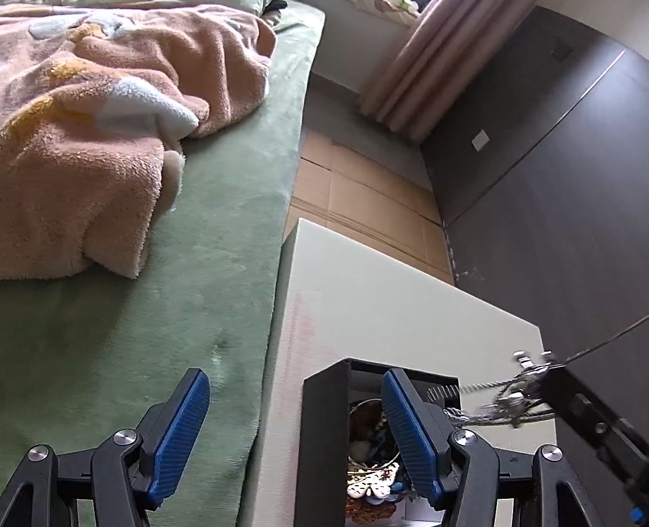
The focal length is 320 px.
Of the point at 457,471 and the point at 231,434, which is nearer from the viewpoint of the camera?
the point at 457,471

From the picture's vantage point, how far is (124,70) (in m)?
0.205

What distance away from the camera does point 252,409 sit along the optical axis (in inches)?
7.69

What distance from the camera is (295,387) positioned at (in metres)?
0.216

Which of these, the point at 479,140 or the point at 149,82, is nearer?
the point at 149,82

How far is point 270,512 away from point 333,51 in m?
1.754

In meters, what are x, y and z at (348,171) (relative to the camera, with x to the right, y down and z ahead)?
(0.101, -0.366, 1.248)

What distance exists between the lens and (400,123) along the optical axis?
60.44 inches

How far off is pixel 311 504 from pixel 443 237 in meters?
1.301

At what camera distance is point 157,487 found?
5.5cm

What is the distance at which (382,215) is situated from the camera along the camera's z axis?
3.882 feet

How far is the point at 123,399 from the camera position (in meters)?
0.154

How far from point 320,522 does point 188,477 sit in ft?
0.270

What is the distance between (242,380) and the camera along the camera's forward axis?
203mm

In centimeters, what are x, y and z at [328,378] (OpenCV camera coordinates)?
(0.4, 7.1, 19.0)

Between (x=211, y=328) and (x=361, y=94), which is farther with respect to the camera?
(x=361, y=94)

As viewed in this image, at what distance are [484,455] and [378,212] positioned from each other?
115.2cm

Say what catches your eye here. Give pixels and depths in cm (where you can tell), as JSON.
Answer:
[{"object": "dark wall", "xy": [577, 186]}, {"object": "pink blanket", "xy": [29, 134]}, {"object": "cream table", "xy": [369, 312], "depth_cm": 29.0}, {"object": "black jewelry box", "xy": [323, 454], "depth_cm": 16.4}, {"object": "green bed", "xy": [81, 334], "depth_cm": 16.0}]
